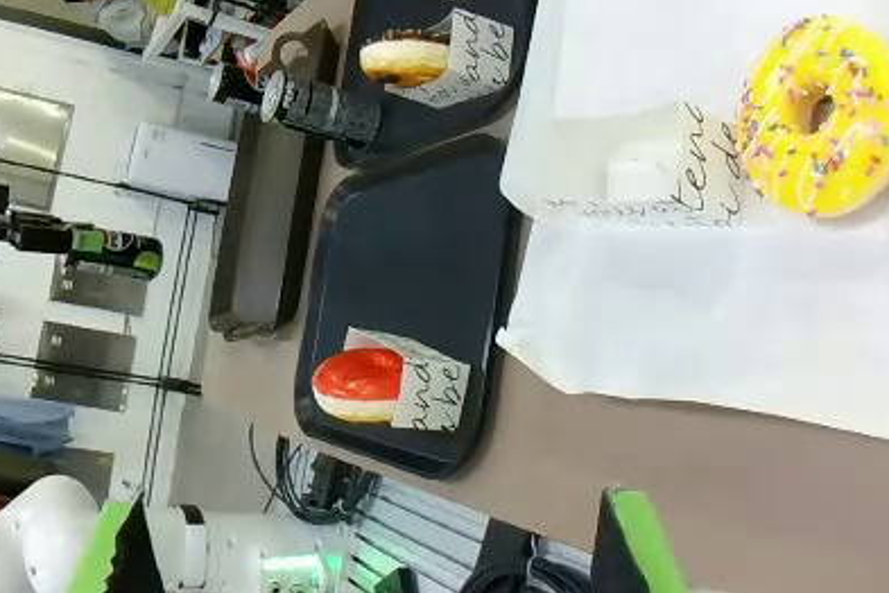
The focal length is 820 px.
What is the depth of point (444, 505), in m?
0.859
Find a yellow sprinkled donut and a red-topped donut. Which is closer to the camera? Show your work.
Yellow sprinkled donut: at (829, 107), depth ≈ 31.8 cm
Red-topped donut: at (356, 385), depth ≈ 59.6 cm
Comparison: 31.8 < 59.6
Closer: yellow sprinkled donut
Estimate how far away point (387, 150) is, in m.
0.782
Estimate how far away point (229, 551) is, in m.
1.041
